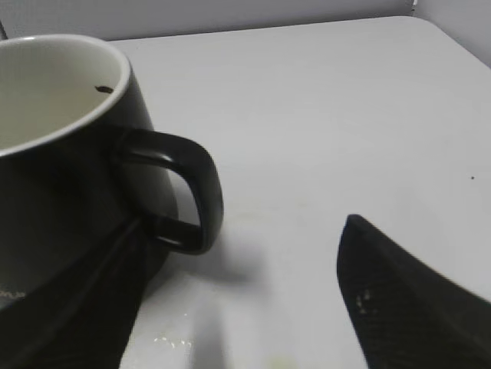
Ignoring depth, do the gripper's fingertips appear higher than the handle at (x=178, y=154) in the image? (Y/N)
N
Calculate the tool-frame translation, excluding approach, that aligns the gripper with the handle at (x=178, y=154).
0.020 meters to the left, 0.029 meters up
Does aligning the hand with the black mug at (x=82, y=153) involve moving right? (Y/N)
N
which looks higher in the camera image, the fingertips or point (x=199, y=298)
the fingertips
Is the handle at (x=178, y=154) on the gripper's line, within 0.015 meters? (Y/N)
N
